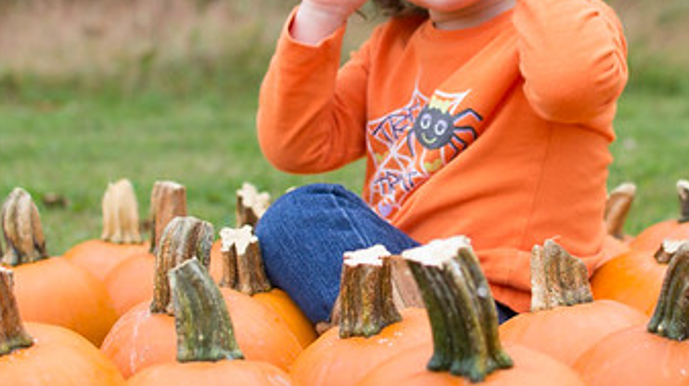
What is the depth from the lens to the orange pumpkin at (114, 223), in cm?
358.2
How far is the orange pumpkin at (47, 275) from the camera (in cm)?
311.3
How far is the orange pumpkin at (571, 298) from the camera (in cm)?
249.0
